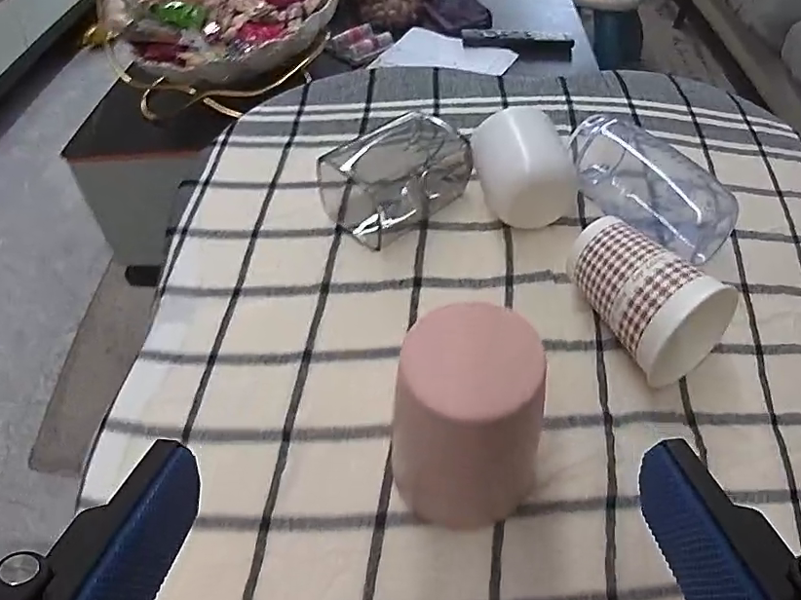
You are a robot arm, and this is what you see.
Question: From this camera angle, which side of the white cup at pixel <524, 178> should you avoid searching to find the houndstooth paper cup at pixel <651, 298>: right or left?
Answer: left

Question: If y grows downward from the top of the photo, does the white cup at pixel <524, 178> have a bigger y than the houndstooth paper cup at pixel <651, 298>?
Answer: no

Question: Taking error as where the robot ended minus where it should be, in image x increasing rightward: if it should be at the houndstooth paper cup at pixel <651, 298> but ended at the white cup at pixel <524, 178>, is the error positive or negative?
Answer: negative

